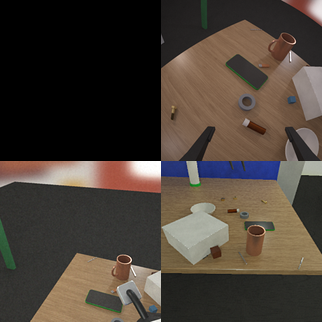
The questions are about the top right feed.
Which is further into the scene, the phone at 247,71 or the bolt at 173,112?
The phone is further away.
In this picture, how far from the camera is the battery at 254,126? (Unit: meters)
Estimated at 0.296 m.
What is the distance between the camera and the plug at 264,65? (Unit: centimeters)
42.5 cm from the camera.
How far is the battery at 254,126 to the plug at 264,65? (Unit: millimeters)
235 mm
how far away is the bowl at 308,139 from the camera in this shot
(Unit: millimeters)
Estimated at 296 mm.
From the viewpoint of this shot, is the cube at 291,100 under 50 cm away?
yep
